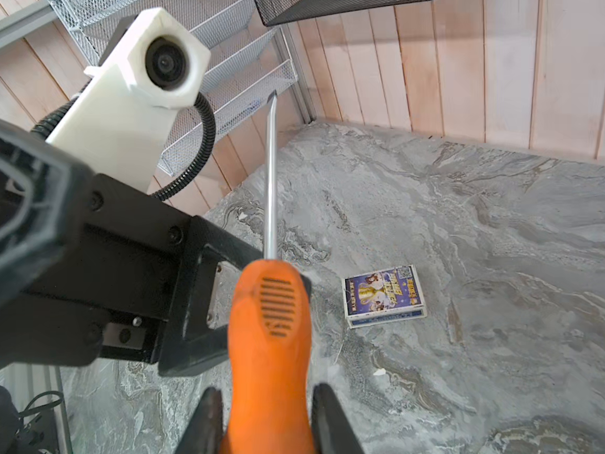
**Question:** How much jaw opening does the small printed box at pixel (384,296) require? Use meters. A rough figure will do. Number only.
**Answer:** 0.06

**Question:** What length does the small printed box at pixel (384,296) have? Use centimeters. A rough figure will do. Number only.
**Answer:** 9

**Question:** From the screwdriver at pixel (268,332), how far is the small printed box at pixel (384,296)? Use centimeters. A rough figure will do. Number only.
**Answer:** 36

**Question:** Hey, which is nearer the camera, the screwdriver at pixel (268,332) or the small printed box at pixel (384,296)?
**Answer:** screwdriver

